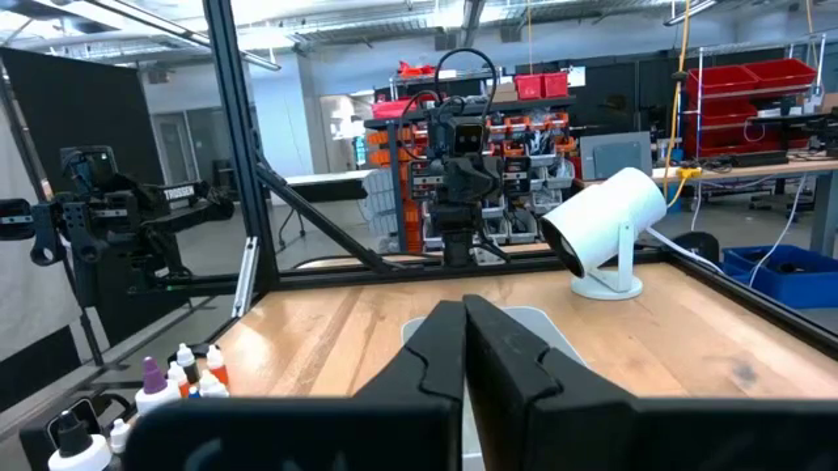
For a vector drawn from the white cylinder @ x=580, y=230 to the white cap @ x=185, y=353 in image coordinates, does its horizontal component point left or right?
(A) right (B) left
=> B
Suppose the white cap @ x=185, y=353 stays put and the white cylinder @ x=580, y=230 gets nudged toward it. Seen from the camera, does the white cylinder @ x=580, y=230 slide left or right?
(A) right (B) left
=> B
